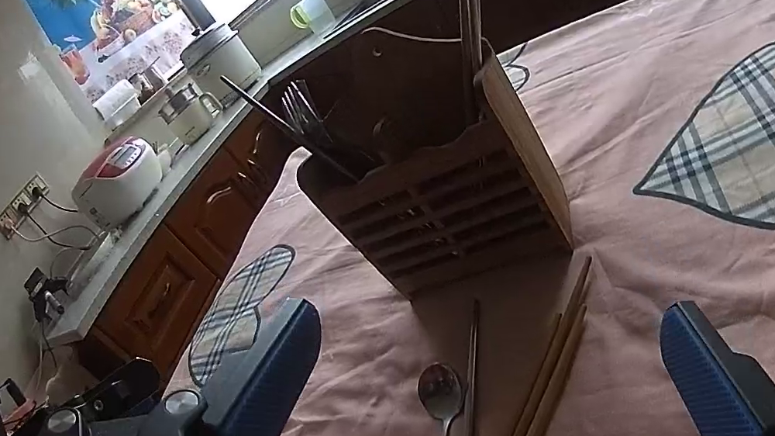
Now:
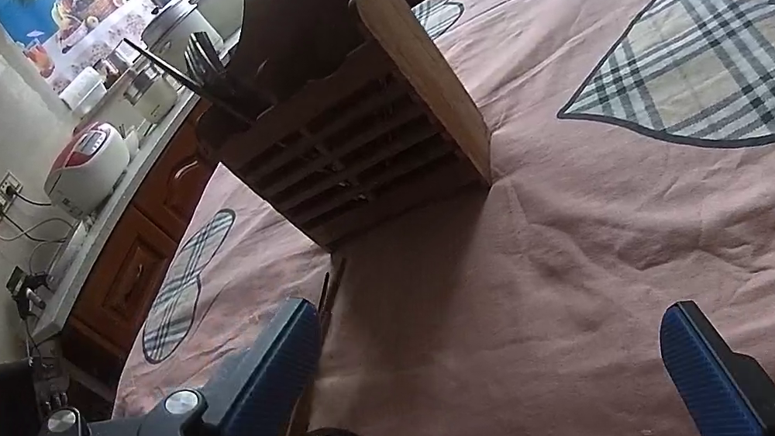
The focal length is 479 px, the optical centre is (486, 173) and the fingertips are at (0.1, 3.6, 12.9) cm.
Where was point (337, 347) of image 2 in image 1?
[424, 387]
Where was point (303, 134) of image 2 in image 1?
[410, 194]
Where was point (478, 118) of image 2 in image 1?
[562, 189]
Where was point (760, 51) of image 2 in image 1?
out of view
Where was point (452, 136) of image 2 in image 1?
[548, 208]
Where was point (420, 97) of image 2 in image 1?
[528, 172]
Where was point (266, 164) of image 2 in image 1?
[364, 217]
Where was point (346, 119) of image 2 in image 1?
[452, 185]
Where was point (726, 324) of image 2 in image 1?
out of view
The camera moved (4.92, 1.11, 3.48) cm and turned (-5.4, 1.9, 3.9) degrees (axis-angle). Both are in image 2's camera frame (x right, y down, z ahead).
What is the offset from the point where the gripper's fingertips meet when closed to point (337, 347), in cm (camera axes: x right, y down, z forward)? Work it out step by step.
Match in image 1: (424, 387)
Lens distortion: too large to triangulate
Depth ≈ 26.2 cm
Right of the camera ≈ -8.9 cm
Down from the camera ≈ 10.4 cm
From the fingertips = (right, down, depth) − fingertips = (-8.9, 10.4, 26.2) − (0.1, 3.6, 12.9) = (-9.0, 6.8, 13.3) cm
Between the fingers? no
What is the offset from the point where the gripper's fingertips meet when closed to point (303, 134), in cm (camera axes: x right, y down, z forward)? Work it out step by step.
Match in image 1: (410, 194)
Lens distortion: too large to triangulate
Depth ≈ 26.7 cm
Right of the camera ≈ -10.8 cm
Down from the camera ≈ -2.3 cm
From the fingertips = (right, down, depth) − fingertips = (-10.8, -2.3, 26.7) − (0.1, 3.6, 12.9) = (-10.9, -5.9, 13.8) cm
Between the fingers? no
